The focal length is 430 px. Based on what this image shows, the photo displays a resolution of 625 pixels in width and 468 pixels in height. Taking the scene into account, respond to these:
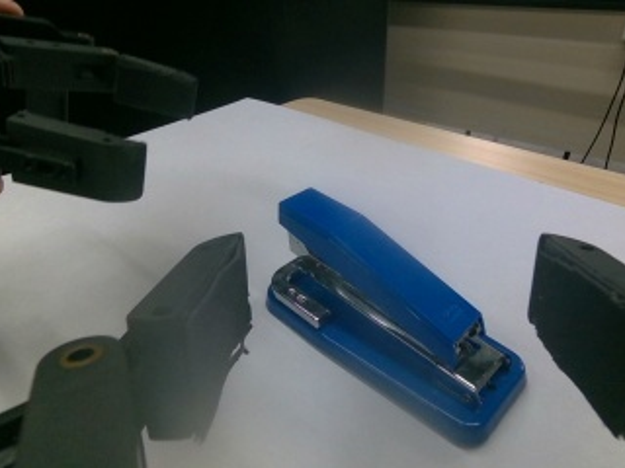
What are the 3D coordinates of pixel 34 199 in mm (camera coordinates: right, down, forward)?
(-234, -29, 380)

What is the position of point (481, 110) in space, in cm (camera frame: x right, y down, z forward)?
(58.1, -42.6, 140.5)

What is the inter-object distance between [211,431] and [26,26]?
20.9 cm

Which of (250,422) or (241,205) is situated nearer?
(250,422)

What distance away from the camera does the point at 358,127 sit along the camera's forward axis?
506 mm

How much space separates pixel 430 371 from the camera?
17.3cm

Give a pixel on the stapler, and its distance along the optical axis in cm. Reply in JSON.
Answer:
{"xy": [387, 293], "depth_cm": 17.7}

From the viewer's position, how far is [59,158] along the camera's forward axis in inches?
5.59

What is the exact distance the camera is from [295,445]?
0.171 metres

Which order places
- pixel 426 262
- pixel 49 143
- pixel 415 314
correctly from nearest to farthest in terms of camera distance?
pixel 49 143, pixel 415 314, pixel 426 262

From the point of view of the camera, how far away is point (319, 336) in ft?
0.673

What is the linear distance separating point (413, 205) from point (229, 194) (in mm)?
149

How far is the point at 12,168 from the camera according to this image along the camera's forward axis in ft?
0.469

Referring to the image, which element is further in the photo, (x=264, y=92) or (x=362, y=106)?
(x=362, y=106)

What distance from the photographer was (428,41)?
1.430 meters

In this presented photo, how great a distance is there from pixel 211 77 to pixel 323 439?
2.902 ft

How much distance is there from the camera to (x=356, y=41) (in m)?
1.142

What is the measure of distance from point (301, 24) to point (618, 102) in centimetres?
90.9
